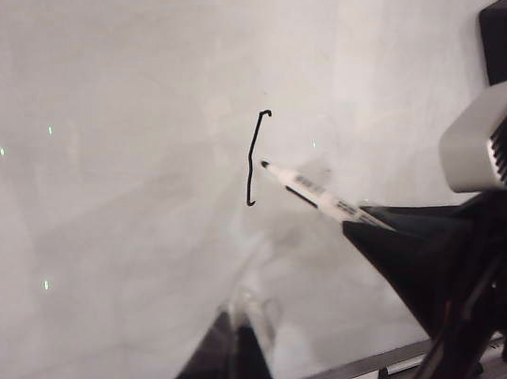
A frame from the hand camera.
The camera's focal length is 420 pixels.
Aligning the TCP with the marker requires a shift to the right.
Looking down the gripper's axis, the fingertips are behind the whiteboard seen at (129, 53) by 20 cm.
The horizontal and vertical correction to target the whiteboard is 8 cm to the left and 1 cm up.
Measured from the camera, the marker is 29 cm away.
